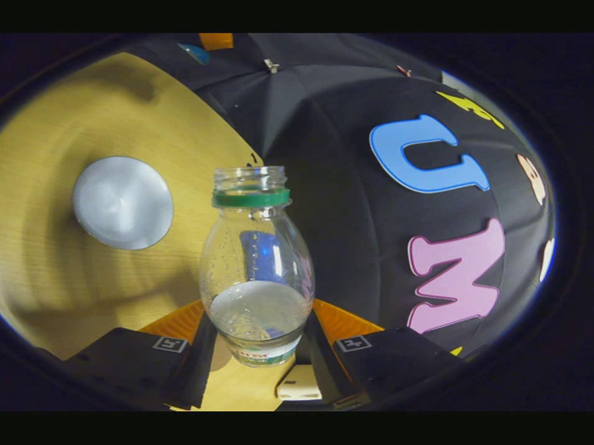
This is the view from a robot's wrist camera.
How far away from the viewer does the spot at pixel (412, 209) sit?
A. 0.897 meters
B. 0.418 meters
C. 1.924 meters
B.

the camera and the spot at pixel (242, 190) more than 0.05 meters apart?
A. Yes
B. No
A.

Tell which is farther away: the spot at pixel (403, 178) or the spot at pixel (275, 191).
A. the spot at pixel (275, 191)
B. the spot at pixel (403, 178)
B.

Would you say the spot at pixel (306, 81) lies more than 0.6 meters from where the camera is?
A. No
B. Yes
A.

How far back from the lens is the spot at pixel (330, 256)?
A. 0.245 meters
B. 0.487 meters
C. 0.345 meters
B.

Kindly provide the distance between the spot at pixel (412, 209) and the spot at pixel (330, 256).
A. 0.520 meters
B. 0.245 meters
B.

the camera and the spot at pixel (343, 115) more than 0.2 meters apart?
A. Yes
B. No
A.

